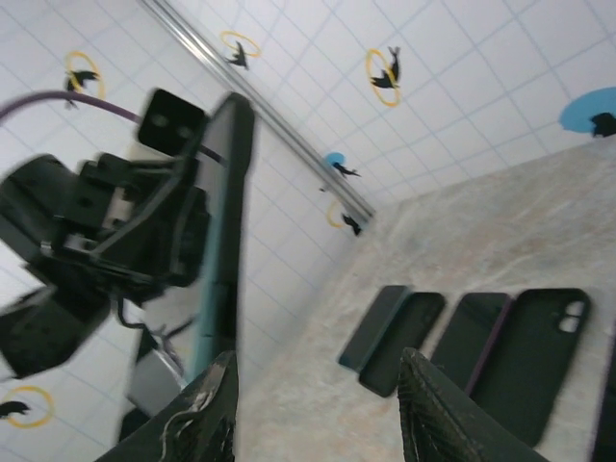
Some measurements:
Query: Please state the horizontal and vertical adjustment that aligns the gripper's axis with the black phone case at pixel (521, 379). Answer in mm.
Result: Right by 179 mm / down by 186 mm
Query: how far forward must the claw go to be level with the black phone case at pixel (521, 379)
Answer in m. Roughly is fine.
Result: Around 0.17 m
